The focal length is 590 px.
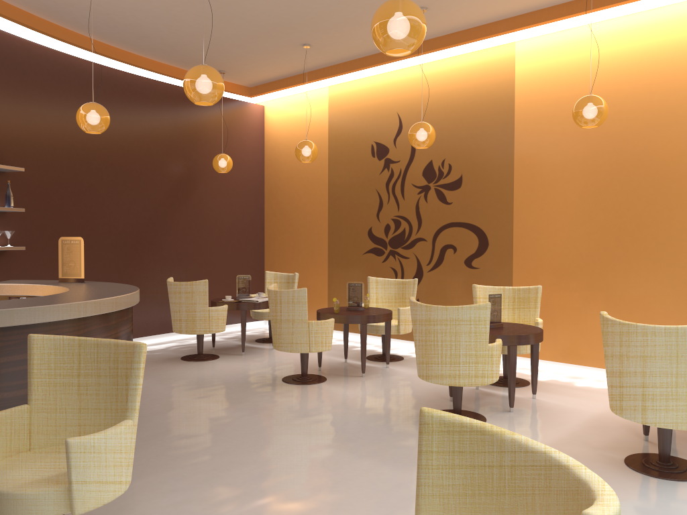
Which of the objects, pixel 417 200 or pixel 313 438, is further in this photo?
pixel 417 200

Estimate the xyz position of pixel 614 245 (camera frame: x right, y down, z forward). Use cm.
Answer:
(291, -13, 639)

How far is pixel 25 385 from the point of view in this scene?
3.48 metres

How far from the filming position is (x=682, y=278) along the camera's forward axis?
596cm

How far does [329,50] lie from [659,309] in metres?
5.05

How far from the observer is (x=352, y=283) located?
6.90 meters

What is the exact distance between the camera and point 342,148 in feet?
29.6

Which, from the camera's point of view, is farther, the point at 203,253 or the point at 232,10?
the point at 203,253

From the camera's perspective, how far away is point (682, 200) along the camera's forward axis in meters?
5.94

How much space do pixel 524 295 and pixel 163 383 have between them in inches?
156

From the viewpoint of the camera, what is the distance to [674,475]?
12.3 feet

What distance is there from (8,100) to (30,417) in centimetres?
502

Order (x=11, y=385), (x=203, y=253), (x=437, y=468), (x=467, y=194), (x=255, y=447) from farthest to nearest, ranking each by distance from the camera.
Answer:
(x=203, y=253) → (x=467, y=194) → (x=255, y=447) → (x=11, y=385) → (x=437, y=468)

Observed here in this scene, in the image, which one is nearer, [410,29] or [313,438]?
[410,29]

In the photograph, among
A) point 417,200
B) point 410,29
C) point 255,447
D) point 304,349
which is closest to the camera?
point 410,29

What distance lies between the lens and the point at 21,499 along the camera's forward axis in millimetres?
2416

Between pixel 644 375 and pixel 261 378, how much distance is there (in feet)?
12.9

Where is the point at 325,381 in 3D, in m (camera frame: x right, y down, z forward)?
(-0.19, 1.31, 6.30)

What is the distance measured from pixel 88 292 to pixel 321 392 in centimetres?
243

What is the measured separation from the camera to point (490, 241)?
738cm

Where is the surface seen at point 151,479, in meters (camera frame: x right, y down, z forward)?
(-1.19, 1.38, 3.71)

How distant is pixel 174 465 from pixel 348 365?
3.36 metres

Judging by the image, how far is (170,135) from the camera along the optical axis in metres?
8.82
